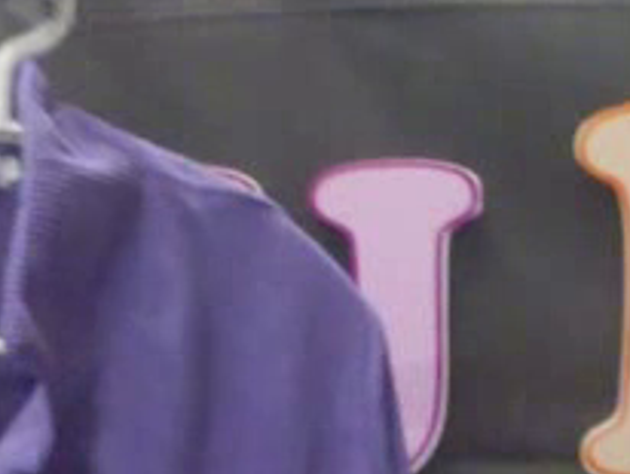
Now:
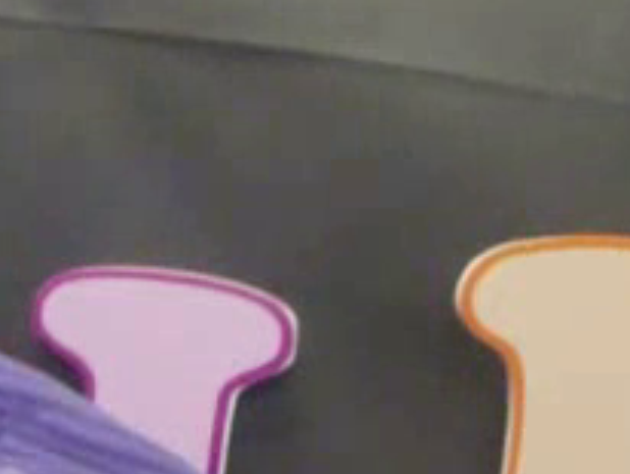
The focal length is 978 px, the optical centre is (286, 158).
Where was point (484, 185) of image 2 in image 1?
[595, 75]
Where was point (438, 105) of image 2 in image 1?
[554, 27]
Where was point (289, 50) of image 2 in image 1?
[448, 6]
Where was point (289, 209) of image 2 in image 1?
[463, 110]
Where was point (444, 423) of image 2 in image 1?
[586, 240]
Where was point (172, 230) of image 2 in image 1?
[389, 134]
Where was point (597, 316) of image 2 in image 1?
out of view
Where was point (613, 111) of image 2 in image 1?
out of view
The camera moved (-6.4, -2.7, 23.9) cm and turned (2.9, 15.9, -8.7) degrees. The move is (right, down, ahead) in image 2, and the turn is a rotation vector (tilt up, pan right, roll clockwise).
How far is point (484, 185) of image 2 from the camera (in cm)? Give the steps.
In image 1: (595, 75)
Lens distortion: too large to triangulate
Estimated depth ≈ 46.0 cm
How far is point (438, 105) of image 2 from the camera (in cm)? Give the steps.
In image 1: (554, 27)
Lens distortion: too large to triangulate
Estimated depth ≈ 47.0 cm
